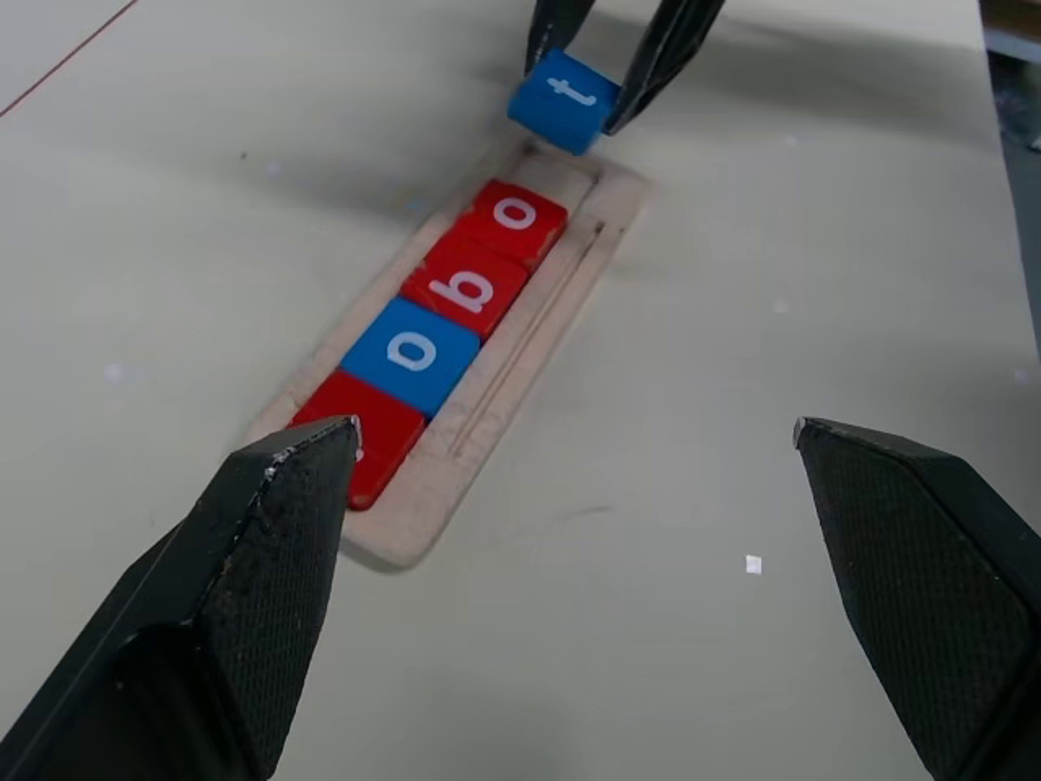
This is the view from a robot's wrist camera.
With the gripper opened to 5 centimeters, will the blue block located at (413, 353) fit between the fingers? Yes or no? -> Yes.
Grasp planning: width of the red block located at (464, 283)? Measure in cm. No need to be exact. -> roughly 3 centimeters
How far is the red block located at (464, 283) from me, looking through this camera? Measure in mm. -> Looks like 202 millimeters.
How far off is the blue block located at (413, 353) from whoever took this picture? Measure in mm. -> Depth: 187 millimeters.
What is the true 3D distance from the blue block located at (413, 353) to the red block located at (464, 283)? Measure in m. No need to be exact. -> Around 0.03 meters, point to point.
